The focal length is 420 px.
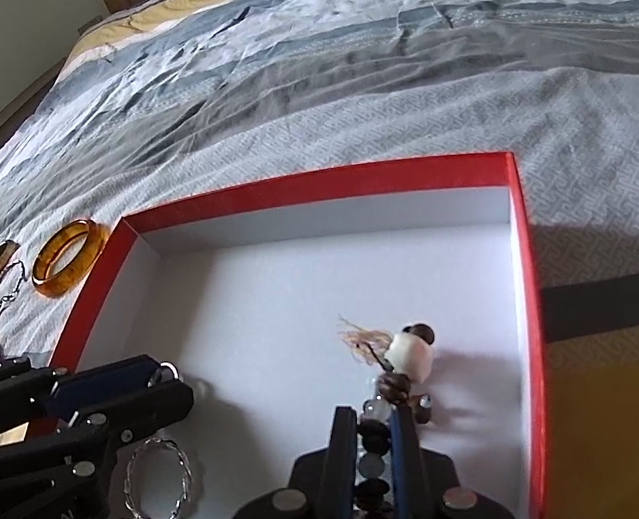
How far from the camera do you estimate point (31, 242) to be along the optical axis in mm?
350

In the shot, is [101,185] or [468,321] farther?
[101,185]

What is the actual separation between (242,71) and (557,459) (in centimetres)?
47.9

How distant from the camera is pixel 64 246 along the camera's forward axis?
314mm

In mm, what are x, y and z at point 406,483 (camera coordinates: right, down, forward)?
(17, 45, 74)

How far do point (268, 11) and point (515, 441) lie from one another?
832mm

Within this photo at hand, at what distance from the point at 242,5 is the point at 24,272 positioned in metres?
0.85

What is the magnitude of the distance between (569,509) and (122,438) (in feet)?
0.49

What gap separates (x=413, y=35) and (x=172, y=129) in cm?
25.6

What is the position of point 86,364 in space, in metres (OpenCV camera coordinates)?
(-0.120, 0.049, 0.185)

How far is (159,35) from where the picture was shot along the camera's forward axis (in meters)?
1.01

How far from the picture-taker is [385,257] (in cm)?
17.7

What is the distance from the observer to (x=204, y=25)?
85.5cm

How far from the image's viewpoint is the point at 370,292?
0.17m

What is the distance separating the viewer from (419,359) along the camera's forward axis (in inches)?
4.91

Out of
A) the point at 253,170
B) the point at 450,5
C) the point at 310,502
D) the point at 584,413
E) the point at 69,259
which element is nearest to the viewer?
the point at 310,502

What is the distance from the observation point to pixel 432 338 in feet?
0.44

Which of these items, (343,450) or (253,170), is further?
(253,170)

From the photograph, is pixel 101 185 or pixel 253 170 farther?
pixel 101 185

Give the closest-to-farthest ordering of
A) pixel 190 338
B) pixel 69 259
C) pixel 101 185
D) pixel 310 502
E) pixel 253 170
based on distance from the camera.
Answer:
pixel 310 502 < pixel 190 338 < pixel 253 170 < pixel 69 259 < pixel 101 185

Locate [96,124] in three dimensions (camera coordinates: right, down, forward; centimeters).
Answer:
(-34.1, -21.0, 54.8)

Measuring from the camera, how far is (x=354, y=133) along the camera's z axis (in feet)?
0.82

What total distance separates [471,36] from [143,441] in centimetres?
39.8
